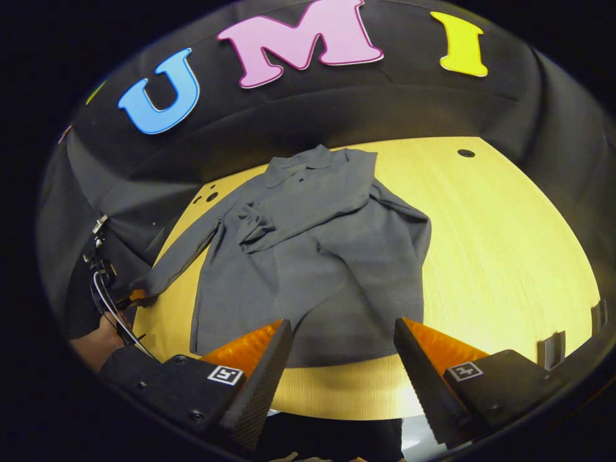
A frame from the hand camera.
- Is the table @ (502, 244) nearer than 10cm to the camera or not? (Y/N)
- N
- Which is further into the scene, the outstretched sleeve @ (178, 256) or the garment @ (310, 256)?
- the outstretched sleeve
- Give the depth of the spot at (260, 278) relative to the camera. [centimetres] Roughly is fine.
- 34cm
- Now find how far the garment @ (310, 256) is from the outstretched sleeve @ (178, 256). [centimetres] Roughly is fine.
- 40cm
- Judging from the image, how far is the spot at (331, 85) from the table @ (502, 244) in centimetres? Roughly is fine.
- 55cm
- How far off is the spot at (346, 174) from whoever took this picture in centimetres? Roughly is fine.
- 48cm
